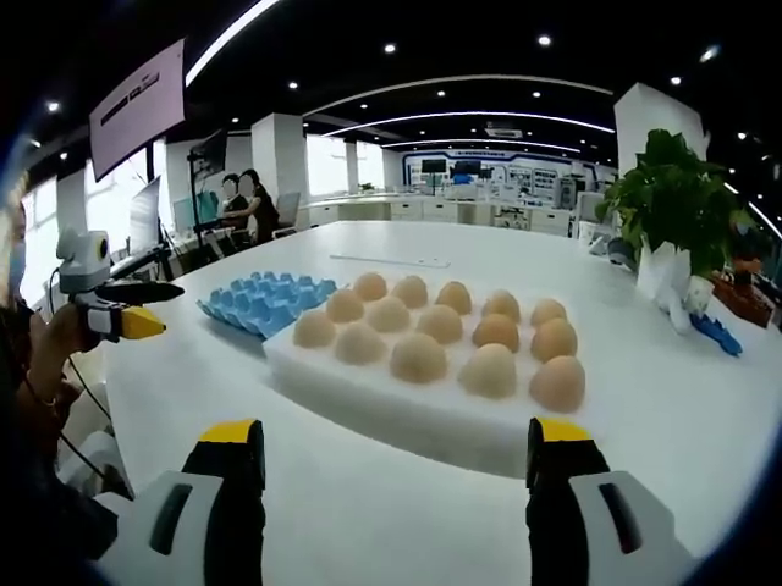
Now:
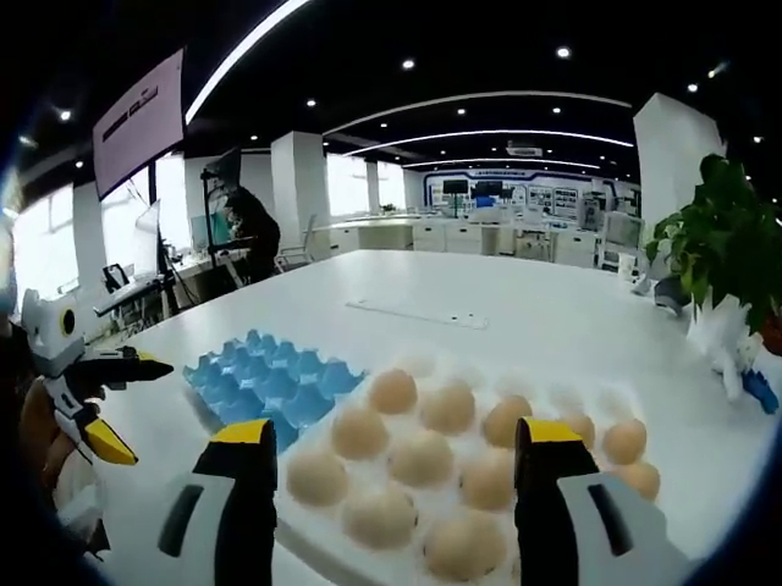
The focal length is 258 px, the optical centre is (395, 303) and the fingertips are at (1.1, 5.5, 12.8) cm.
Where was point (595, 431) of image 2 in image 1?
[520, 313]
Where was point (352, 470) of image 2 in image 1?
[340, 327]
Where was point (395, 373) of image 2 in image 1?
[373, 276]
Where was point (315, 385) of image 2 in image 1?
[312, 293]
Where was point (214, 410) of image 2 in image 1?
[231, 317]
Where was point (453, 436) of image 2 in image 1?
[413, 309]
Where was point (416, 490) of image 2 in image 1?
[385, 335]
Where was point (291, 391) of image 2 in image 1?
[293, 299]
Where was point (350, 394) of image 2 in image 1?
[338, 290]
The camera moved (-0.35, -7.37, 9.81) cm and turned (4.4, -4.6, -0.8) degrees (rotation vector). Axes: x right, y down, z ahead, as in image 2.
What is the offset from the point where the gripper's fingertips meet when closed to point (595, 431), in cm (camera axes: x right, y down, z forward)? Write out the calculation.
Match in image 1: (520, 313)
Lens distortion: too large to triangulate
Depth ≈ 14.7 cm
Right of the camera ≈ 16.8 cm
Down from the camera ≈ 10.8 cm
Offset = (right, down, depth) − fingertips = (16.8, 10.8, 14.7) − (1.1, 5.5, 12.8) = (15.7, 5.3, 1.9) cm
If I closed now, would that point be between the fingertips? no
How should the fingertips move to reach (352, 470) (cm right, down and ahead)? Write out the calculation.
Match in image 1: (340, 327)
Lens distortion: too large to triangulate
Depth ≈ 14.9 cm
Right of the camera ≈ -2.9 cm
Down from the camera ≈ 11.6 cm
Offset = (right, down, depth) − fingertips = (-2.9, 11.6, 14.9) − (1.1, 5.5, 12.8) = (-4.0, 6.1, 2.1) cm
If I closed now, would that point be between the fingertips? no
